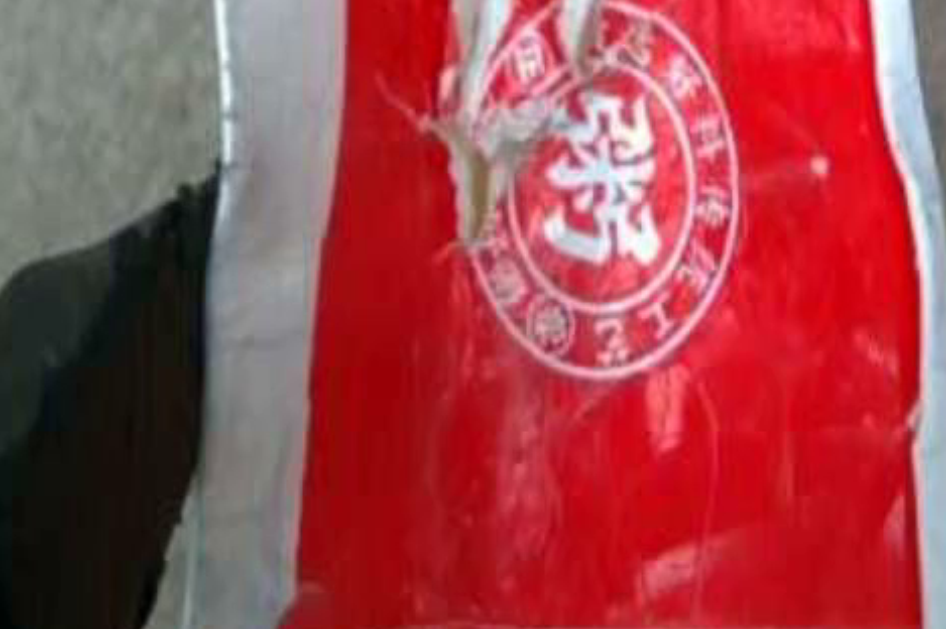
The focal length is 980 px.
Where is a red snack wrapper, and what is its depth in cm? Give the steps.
Position in the image: (583, 525)
Opposite edges: (224, 145), (928, 145)
Span in pixels = 928 − 224 = 704 px
Real span ≈ 8.8 cm
Depth = focal length × real span ÷ span in pixels = 980 × 8.8 ÷ 704 = 12.2 cm
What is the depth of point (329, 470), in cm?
11.7
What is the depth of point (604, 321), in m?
0.12
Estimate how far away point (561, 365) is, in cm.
12.4
